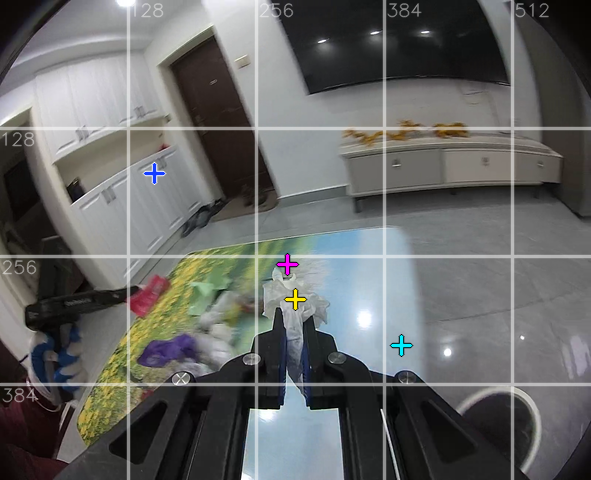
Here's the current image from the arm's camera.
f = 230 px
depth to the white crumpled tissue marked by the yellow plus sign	5.2 inches
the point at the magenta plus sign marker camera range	17.2 inches
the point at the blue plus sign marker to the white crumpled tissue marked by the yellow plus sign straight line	94.9 inches
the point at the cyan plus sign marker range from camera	9.2 inches
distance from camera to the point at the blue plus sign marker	74.5 inches
